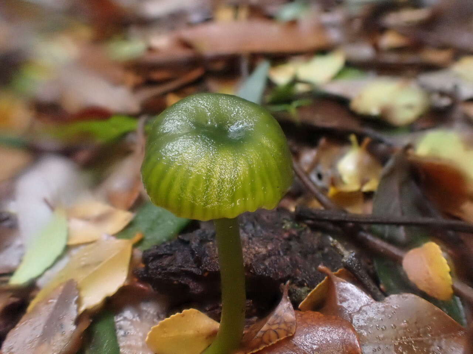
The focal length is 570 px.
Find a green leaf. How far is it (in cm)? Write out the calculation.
Location: (404, 236)
Edges: (387, 163), (459, 323)
Size in the image = sqrt((459 - 387)**2 + (323 - 163)**2) = 175 px
Actual size ~ 2.8 cm
Distance = focal length * actual size / size in the image = 570 * 2.8 / 175 = 9.1 cm
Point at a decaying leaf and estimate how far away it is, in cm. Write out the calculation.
Location: (94, 271)
Edges: (28, 310), (135, 240)
Size in the image = sqrt((135 - 28)**2 + (310 - 240)**2) = 128 px
Actual size ~ 1.9 cm
Distance = focal length * actual size / size in the image = 570 * 1.9 / 128 = 8.5 cm
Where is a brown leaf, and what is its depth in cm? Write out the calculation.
Location: (254, 38)
Edges: (179, 36), (327, 38)
Size in the image = sqrt((327 - 179)**2 + (38 - 36)**2) = 148 px
Actual size ~ 3.6 cm
Distance = focal length * actual size / size in the image = 570 * 3.6 / 148 = 13.9 cm
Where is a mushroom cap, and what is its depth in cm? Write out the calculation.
Location: (215, 158)
Edges: (144, 158), (290, 157)
Size in the image = sqrt((290 - 144)**2 + (158 - 157)**2) = 146 px
Actual size ~ 1.6 cm
Distance = focal length * actual size / size in the image = 570 * 1.6 / 146 = 6.2 cm
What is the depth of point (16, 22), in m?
0.17
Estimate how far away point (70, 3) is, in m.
0.18
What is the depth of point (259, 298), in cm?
8.1
